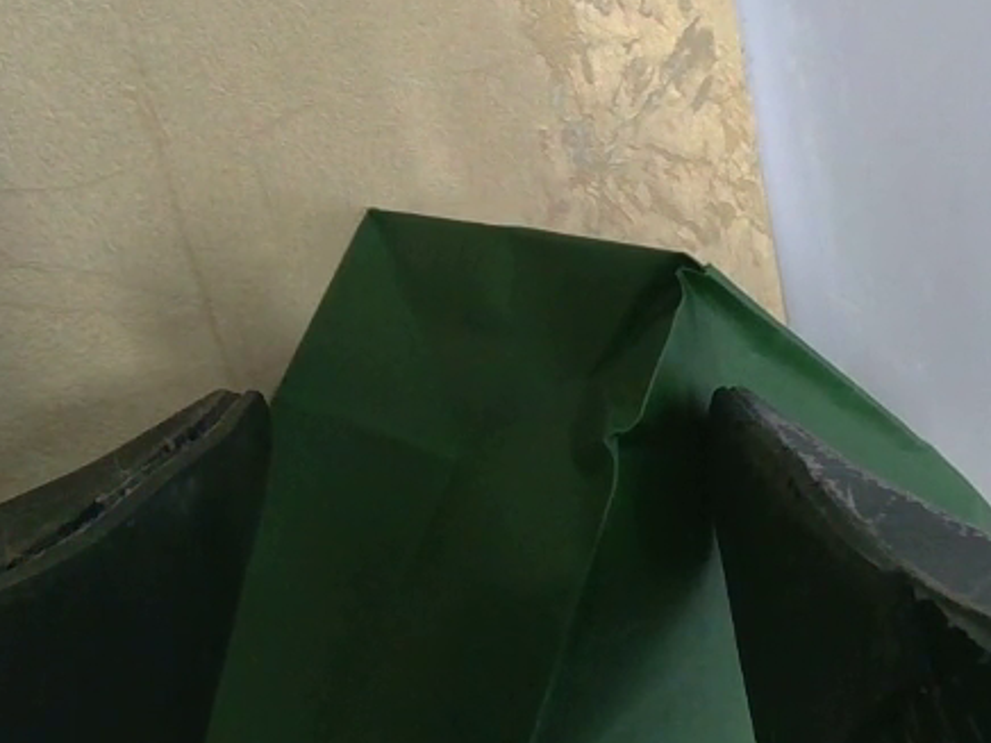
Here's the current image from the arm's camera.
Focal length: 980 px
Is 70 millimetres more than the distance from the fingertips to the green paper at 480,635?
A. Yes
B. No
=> A
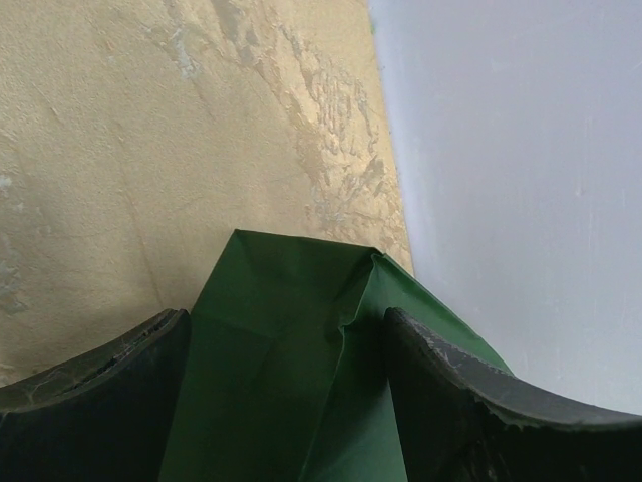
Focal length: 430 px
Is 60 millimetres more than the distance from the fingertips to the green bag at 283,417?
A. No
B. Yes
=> B
